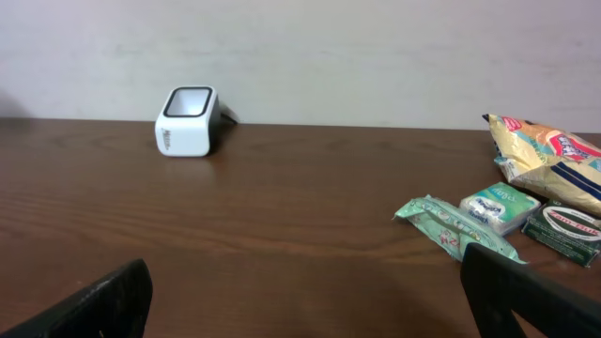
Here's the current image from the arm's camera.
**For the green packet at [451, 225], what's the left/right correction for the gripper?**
Right by 15.1 cm.

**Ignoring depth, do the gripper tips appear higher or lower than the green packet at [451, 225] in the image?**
Lower.

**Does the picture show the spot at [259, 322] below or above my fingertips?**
Below.

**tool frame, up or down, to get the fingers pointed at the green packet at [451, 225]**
Down.

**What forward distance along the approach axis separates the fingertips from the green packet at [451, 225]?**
About 17.9 cm.

